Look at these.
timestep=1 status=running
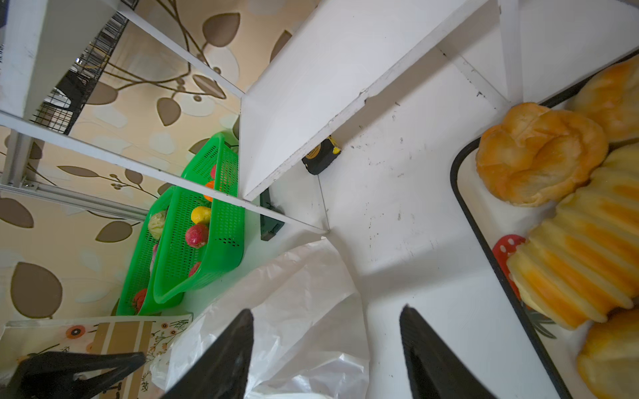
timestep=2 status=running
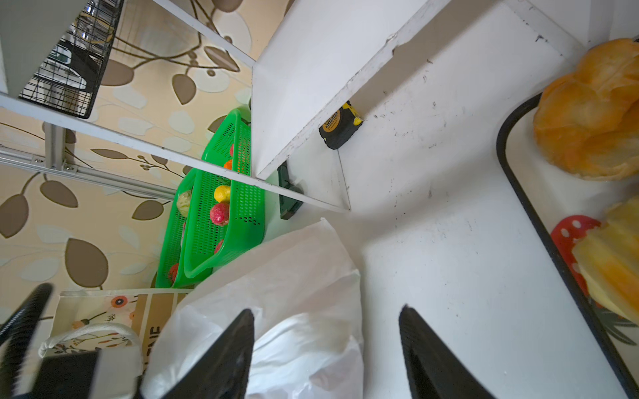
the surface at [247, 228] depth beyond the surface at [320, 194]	6.3 cm
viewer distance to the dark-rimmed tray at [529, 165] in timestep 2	20.3 cm
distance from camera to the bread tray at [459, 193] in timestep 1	25.1 cm
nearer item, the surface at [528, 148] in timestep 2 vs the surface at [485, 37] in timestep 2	The surface at [528, 148] in timestep 2
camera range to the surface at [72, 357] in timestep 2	13.4 cm
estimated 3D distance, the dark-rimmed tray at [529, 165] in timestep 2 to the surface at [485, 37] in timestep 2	16.4 cm
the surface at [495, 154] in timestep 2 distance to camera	22.9 cm
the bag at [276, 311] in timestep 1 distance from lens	22.0 cm
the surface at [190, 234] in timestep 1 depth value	60.1 cm
